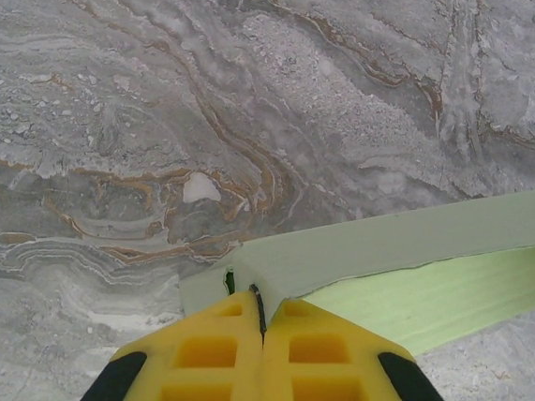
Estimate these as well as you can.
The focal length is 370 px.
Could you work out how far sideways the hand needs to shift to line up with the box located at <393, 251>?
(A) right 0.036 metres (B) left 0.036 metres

A

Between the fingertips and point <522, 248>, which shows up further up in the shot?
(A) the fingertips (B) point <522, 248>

B

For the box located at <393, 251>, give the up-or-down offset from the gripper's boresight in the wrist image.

Up 0.010 metres.

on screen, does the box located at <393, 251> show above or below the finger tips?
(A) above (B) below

A

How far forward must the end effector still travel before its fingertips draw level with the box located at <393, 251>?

0.014 metres.

